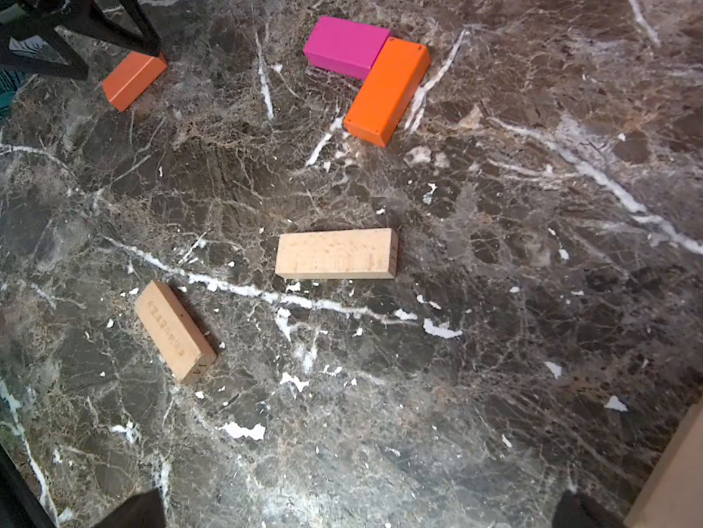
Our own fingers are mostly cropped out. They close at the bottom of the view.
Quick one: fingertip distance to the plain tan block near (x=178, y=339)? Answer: My estimate: 21.1 cm.
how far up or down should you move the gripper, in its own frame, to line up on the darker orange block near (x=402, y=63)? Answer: Move 9.1 cm up.
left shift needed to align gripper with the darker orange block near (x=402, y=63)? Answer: No.
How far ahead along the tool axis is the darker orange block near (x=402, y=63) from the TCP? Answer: Estimated 22.2 cm.
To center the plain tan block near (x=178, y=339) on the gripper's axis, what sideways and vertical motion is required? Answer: The gripper should go 11.9 cm left and 6.4 cm down.
